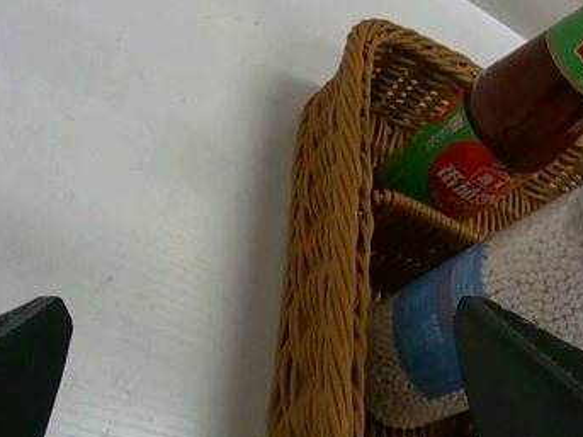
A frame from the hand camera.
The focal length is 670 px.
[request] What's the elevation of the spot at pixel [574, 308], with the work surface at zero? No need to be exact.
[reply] It's 124 mm up.
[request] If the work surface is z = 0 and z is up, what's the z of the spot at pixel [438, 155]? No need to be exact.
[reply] It's 67 mm up.
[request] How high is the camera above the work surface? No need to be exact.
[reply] It's 241 mm up.
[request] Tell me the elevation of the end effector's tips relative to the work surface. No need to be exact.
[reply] The drop is 121 mm.
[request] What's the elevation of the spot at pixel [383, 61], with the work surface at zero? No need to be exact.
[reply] It's 45 mm up.
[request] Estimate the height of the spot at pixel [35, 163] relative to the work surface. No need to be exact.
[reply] It's 0 mm up.
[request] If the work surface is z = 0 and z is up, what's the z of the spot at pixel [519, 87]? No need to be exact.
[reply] Its height is 115 mm.
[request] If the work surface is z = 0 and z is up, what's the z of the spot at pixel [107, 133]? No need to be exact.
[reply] It's 0 mm up.
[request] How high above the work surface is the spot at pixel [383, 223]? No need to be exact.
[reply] It's 46 mm up.
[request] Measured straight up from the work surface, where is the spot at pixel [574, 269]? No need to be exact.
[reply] It's 131 mm up.
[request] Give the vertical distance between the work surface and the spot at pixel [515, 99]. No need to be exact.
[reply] Its height is 111 mm.
